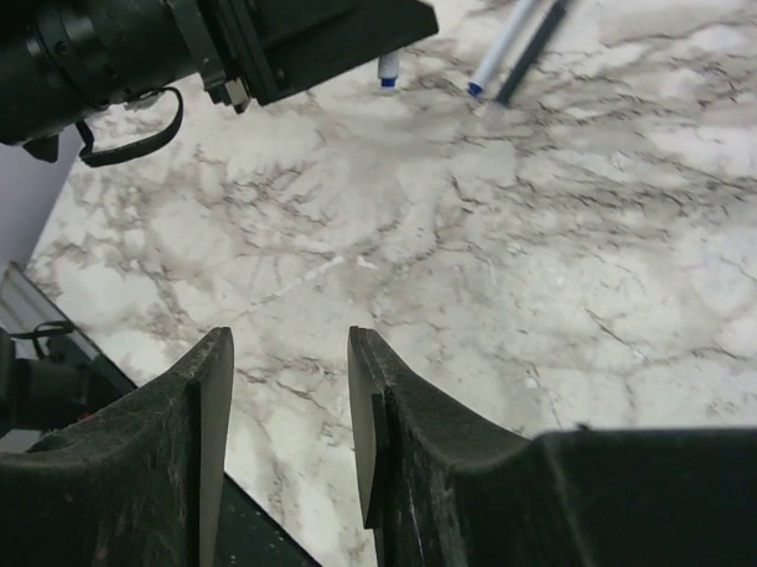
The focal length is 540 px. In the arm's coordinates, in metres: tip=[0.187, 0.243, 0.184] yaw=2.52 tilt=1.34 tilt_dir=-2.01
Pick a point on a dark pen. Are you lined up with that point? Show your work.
Dark pen: at (551, 21)
Going straight down, the gripper lands at: (506, 411)
Error right in the picture ≈ 0.064 m
Error up in the picture ≈ 0.215 m
Picture right, in the arm's axes = (cos(yaw), sin(yaw)) = (cos(2.52), sin(2.52)) = (-0.813, 0.582)
Picture up, in the arm's axes = (-sin(yaw), cos(yaw)) = (-0.582, -0.813)
Move = error right × picture right + error up × picture up = 0.064 × (-0.813, 0.582) + 0.215 × (-0.582, -0.813) = (-0.177, -0.138) m
Goal = tip + move = (0.187, 0.243) + (-0.177, -0.138) = (0.010, 0.105) m
Distance to move = √((-0.177)² + (-0.138)²) = 0.224 m
Lined up (within 0.02 m)? 0.224 ≥ 0.02, so no
